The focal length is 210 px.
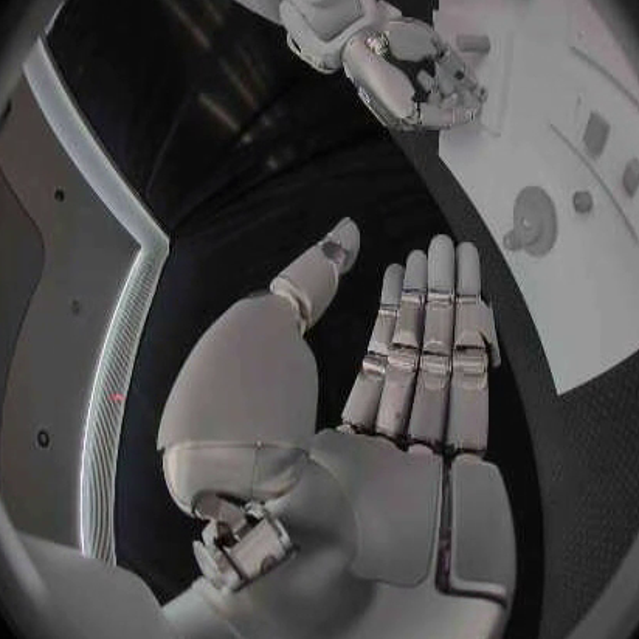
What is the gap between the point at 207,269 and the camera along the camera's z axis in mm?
1433

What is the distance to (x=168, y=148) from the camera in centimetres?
114.6

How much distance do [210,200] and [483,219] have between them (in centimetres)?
192.7

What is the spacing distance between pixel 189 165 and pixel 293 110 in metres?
0.872

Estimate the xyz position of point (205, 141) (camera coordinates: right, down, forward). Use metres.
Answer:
(-0.820, -0.995, 1.176)

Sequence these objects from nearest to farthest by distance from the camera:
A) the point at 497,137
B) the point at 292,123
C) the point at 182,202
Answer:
the point at 497,137
the point at 292,123
the point at 182,202

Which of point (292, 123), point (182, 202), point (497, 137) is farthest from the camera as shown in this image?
point (182, 202)

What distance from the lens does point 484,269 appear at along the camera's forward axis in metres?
0.303

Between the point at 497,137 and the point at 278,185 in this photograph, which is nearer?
the point at 497,137

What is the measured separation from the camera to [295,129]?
117.7 cm

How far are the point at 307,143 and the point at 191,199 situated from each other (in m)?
1.088

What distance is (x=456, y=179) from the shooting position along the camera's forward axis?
30.9 centimetres

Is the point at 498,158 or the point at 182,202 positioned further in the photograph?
the point at 182,202

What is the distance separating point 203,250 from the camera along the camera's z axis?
5.071 feet

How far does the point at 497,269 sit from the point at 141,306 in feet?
7.671

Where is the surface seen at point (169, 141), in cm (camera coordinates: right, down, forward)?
(-110.3, -101.6, 110.9)

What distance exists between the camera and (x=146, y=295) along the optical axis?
162.8 cm

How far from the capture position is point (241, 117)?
107.8cm

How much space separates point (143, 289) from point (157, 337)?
51.7 centimetres

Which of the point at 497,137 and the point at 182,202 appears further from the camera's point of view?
the point at 182,202

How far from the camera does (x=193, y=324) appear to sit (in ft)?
4.216

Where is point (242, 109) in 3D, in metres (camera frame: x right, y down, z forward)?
(-0.500, -1.056, 1.038)

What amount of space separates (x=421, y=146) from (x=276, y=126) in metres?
1.131
